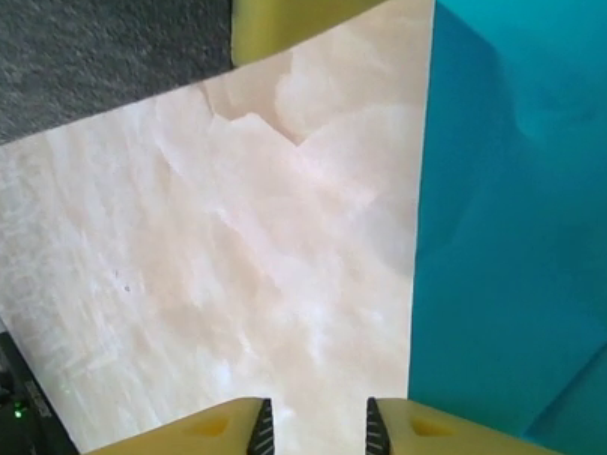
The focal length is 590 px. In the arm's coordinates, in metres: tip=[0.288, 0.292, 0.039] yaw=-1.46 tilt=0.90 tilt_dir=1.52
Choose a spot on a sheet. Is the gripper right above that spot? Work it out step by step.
Sheet: pixel (588, 137)
Going straight down, the gripper lands at: (426, 368)
Offset right in the picture ~ 0.024 m
Offset up in the picture ~ 0.047 m
Picture right, in the arm's axes = (cos(yaw), sin(yaw)) = (cos(-1.46), sin(-1.46)) = (0.111, -0.994)
Picture up, in the arm's axes = (-sin(yaw), cos(yaw)) = (0.994, 0.111)
Move = offset right * picture right + offset up * picture up = 0.024 * (0.111, -0.994) + 0.047 * (0.994, 0.111) = (0.049, -0.019) m
Target = tip + move = (0.288, 0.292) + (0.049, -0.019) = (0.337, 0.273) m
Distance to move = sqrt(0.049**2 + (-0.019)**2) = 0.053 m
Lined up (within 0.02 m)? 0.053 >= 0.02, so no
